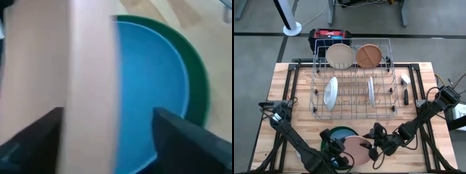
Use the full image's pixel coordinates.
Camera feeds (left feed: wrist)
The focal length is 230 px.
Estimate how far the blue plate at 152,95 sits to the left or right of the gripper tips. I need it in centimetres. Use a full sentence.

The arm's lateral step to align the jaws with the blue plate at 152,95 is 4.8 cm right.

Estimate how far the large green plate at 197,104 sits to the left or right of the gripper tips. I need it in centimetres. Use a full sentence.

The arm's lateral step to align the jaws with the large green plate at 197,104 is 8.7 cm right.

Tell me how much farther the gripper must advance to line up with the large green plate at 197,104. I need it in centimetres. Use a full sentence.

Counting only the direction the gripper points, the large green plate at 197,104 is ahead of the jaw tips by 10.1 cm.

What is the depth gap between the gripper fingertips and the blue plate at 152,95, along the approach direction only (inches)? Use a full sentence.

The forward offset of the blue plate at 152,95 from the gripper's fingertips along the gripper's pointing direction is 4.6 in.

